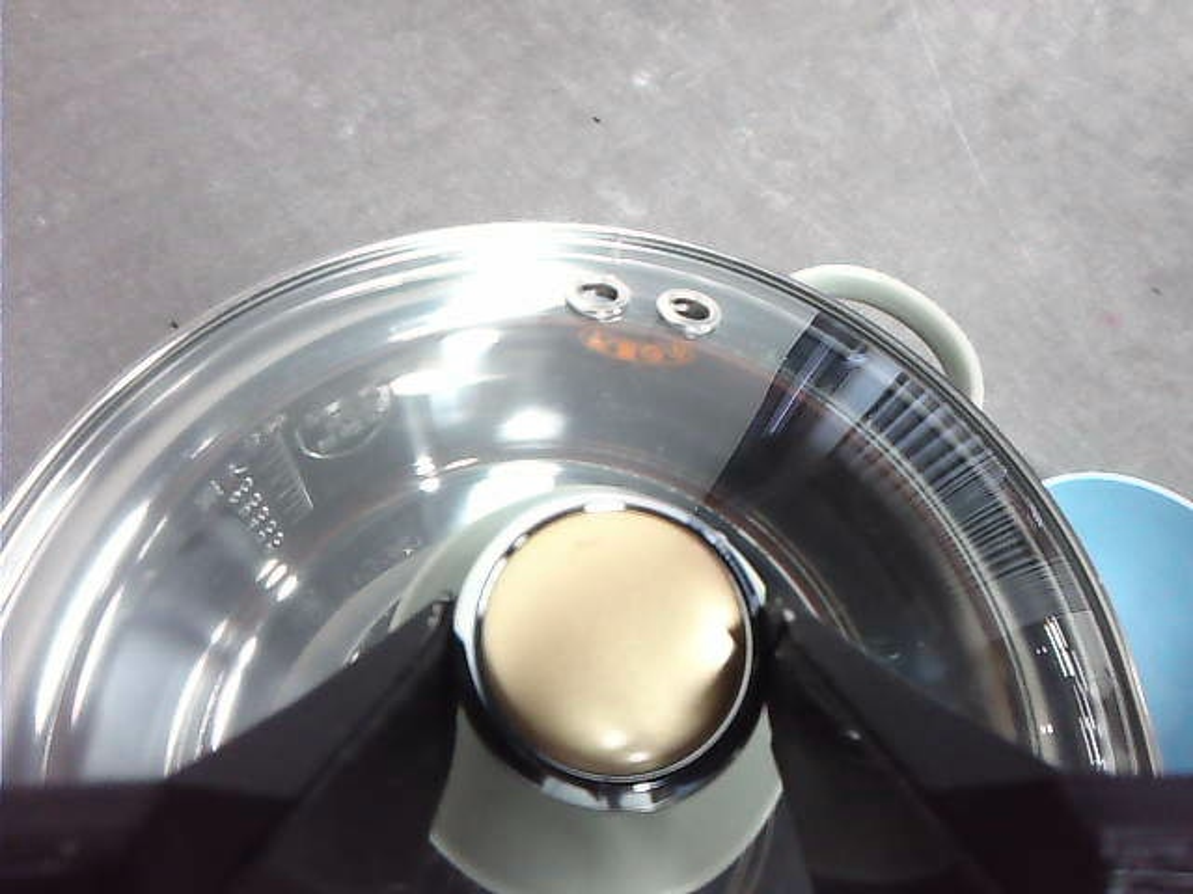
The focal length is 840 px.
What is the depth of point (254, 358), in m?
0.201
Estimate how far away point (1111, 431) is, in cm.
38.7
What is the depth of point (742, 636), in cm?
11.3
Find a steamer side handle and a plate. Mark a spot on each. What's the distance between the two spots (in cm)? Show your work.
Steamer side handle: at (914, 317), depth ~ 25.2 cm
Plate: at (1141, 561), depth ~ 31.7 cm
Offset in the image plane ~ 13.5 cm
Depth offset = 31.7 - 25.2 = 6.5 cm
Distance = sqrt(offset in the image plane**2 + depth offset**2) = sqrt(13.5**2 + 6.5**2) = 15.0 cm
